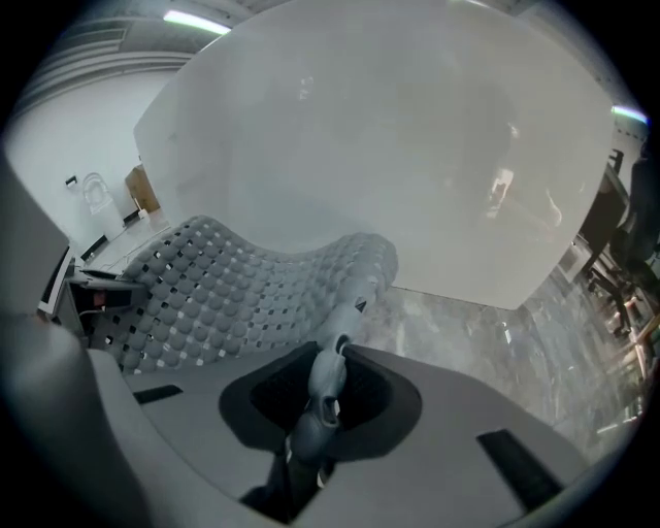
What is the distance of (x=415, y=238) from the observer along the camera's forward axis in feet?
0.964

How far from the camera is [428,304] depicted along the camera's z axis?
1.050 ft

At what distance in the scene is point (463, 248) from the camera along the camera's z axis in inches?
10.38

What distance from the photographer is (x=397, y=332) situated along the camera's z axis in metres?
0.281

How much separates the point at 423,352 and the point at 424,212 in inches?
10.39

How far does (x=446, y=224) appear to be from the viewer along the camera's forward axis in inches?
10.04

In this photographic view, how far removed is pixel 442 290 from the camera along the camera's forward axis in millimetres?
328

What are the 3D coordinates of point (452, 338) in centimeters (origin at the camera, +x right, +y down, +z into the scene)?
(25.5, 14.7, 25.3)

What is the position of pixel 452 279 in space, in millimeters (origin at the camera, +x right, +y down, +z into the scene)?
(291, 29, 308)

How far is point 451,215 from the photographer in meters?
0.242

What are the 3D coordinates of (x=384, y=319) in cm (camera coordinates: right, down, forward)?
(11.7, 10.9, 30.6)

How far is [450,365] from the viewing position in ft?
0.707

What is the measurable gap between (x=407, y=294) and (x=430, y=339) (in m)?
0.118

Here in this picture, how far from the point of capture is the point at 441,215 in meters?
0.249
